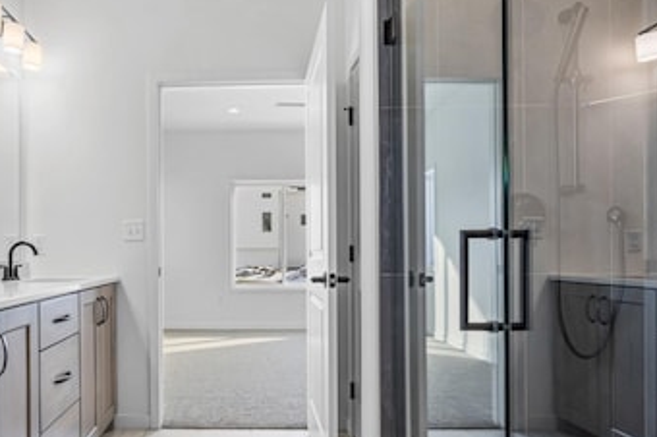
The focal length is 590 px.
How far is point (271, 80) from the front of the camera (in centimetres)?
348

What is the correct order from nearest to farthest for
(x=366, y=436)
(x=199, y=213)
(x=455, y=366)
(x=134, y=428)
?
(x=455, y=366) → (x=366, y=436) → (x=134, y=428) → (x=199, y=213)

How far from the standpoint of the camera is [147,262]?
3.34 meters

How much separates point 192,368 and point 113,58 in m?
2.69

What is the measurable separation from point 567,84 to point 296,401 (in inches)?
121

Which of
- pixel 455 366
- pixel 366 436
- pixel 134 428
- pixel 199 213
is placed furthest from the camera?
pixel 199 213

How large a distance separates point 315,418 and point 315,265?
72 cm

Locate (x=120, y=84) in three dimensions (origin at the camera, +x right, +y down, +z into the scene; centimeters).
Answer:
(-122, -79, 337)

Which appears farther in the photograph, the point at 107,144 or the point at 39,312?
the point at 107,144

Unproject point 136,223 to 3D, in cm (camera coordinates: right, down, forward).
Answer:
(-113, 3, 334)

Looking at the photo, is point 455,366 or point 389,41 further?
point 389,41

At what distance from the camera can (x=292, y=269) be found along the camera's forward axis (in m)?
7.85

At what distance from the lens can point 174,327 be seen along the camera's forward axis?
7.31 m

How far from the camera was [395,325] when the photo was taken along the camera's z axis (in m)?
2.19

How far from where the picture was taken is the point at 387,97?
225cm

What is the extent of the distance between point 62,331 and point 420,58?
5.58 feet

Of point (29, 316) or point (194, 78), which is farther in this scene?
point (194, 78)

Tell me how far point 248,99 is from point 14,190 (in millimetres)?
3210

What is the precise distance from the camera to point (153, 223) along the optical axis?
10.9ft

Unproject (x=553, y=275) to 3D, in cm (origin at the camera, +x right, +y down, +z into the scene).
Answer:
(46, 12, 136)

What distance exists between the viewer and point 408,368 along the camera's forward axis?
83.8 inches

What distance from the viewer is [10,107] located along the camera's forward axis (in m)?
3.07

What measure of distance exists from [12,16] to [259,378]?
121 inches
